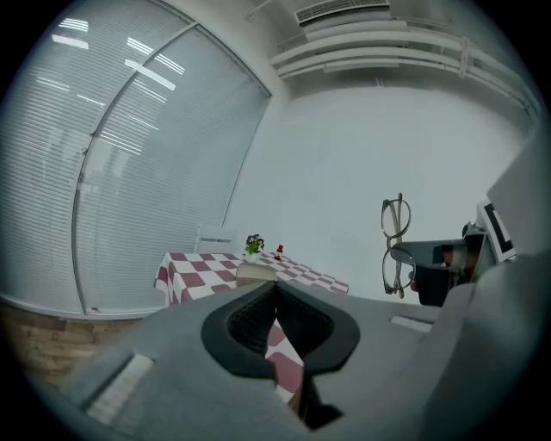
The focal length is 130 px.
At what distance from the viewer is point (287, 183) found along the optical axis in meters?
1.11

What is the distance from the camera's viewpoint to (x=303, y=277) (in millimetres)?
658

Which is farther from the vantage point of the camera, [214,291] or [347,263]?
[347,263]

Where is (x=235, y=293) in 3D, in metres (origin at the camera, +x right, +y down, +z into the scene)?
(-0.029, 0.054, 0.085)

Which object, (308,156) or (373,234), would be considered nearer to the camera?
(373,234)

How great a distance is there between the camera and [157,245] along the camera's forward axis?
706 millimetres

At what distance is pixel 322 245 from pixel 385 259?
2.401 ft

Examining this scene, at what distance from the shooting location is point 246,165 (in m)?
1.13

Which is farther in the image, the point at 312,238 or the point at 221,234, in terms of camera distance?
the point at 221,234

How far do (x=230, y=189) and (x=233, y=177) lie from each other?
0.364ft

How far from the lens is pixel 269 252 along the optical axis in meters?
1.01

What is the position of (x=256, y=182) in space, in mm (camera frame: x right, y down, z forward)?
(-179, -371, 1280)

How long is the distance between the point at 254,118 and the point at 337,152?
834 mm

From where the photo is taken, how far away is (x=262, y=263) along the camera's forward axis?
0.72 m

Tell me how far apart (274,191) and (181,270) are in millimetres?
948

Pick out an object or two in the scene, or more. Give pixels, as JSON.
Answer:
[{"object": "glasses", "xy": [398, 235]}]

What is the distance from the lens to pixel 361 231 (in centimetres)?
74.6

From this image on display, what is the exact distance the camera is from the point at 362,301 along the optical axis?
6.5cm
